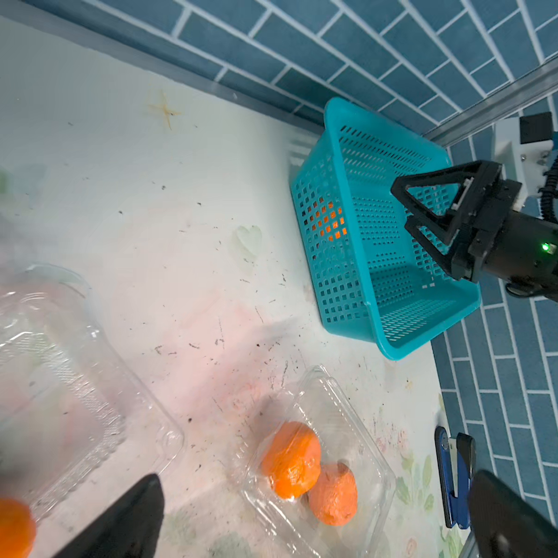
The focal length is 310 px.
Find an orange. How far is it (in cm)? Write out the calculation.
Location: (290, 463)
Endpoints: (269, 449), (319, 474)
Apparent size = √((319 - 269)² + (474 - 449)²) = 56 px
True size ≈ 5.4 cm
Depth = focal length · true size / apparent size = 310 · 5.4 / 56 = 29.9 cm
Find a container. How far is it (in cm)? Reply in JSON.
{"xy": [318, 408], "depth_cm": 38.0}
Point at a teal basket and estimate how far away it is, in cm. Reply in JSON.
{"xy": [389, 301], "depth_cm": 53.1}
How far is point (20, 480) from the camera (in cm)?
19.3
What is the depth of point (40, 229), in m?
0.22
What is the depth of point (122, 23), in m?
0.28
